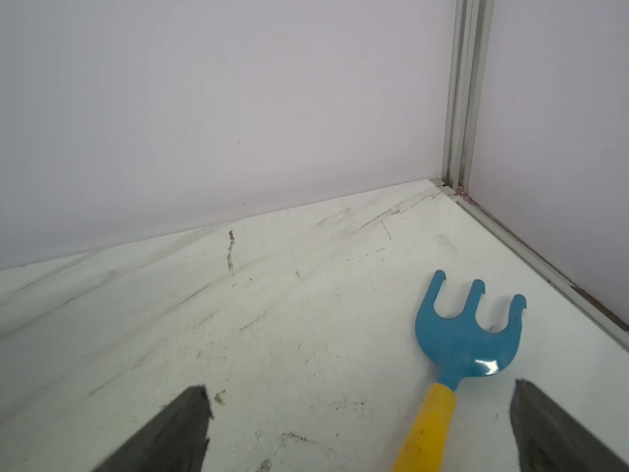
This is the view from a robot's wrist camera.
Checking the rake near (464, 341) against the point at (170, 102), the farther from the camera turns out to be the point at (170, 102).
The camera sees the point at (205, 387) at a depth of 23.8 centimetres.
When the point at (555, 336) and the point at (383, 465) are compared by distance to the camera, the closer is the point at (383, 465).
